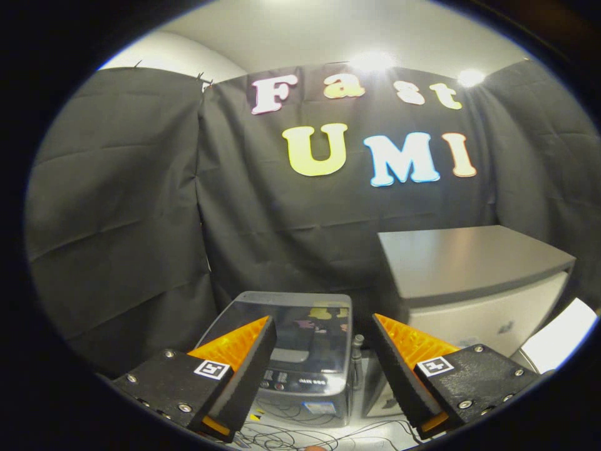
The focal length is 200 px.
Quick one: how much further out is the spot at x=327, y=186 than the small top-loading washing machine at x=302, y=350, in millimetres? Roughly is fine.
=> Depth difference is 599 millimeters.
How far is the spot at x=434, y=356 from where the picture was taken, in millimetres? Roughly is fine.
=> Roughly 66 millimeters from the viewpoint.
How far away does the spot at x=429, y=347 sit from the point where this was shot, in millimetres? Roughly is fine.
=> About 77 millimeters.
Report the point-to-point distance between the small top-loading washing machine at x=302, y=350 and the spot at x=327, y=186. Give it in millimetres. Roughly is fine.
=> About 814 millimeters apart.
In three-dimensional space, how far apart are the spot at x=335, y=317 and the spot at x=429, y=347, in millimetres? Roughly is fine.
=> Straight line: 443 millimeters.
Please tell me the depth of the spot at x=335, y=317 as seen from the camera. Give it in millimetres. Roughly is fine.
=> Approximately 476 millimeters.
